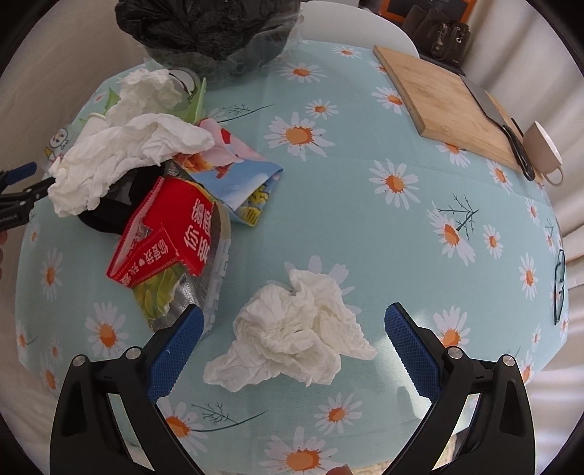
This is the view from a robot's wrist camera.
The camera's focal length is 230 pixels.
Which is closer: the crumpled white tissue at (x=292, y=333), the blue wrapper at (x=240, y=179)?
(A) the blue wrapper (B) the crumpled white tissue
(B)
Which is closer: the point at (x=104, y=251), the red snack wrapper at (x=171, y=238)?
(A) the red snack wrapper at (x=171, y=238) (B) the point at (x=104, y=251)
(A)
Which is closer: the wooden cutting board at (x=449, y=106), the point at (x=234, y=399)?
(A) the wooden cutting board at (x=449, y=106) (B) the point at (x=234, y=399)
(B)
Which is closer: the point at (x=436, y=237), the point at (x=171, y=413)?
(A) the point at (x=436, y=237) (B) the point at (x=171, y=413)
(B)
Tell me: the point at (x=111, y=150) or the point at (x=233, y=240), which is nearer the camera?
(A) the point at (x=111, y=150) (B) the point at (x=233, y=240)
(A)
If you measured straight from the red snack wrapper at (x=171, y=238) to the wooden cutting board at (x=449, y=106) with a ruler, what would you get?
(A) 11 cm (B) 25 cm (C) 17 cm (D) 38 cm
(D)
If I'm looking through this camera, how far away is the point at (x=171, y=415)?
(A) 12 cm (B) 24 cm
(A)
